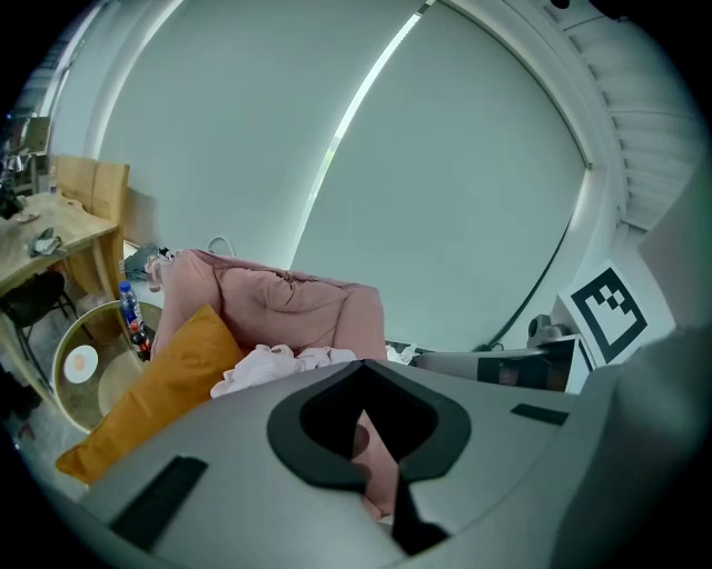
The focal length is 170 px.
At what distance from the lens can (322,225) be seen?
2.195 feet

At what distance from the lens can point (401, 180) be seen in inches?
24.42

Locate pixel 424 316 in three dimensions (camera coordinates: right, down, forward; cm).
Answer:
(40.2, 20.4, 96.0)

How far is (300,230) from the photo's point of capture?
69.6cm

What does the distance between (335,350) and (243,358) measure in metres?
0.269

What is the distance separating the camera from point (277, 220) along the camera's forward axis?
706 mm

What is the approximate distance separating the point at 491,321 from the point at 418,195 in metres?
1.122

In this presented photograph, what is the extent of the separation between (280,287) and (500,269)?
120.5cm

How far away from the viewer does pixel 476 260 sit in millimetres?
830

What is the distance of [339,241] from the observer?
70.9 cm

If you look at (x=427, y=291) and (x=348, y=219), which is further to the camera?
(x=427, y=291)

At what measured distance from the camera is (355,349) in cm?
52.1

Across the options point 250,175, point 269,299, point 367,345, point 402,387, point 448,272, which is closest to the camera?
point 402,387

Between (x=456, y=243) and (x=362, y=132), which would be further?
(x=456, y=243)

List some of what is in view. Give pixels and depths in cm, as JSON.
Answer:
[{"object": "cloth", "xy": [268, 366], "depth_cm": 29.7}]

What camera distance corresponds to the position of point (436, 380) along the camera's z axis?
7.5cm

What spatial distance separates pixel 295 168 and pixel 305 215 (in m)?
0.210

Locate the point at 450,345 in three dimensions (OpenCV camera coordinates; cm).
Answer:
(69.5, 47.3, 112.8)
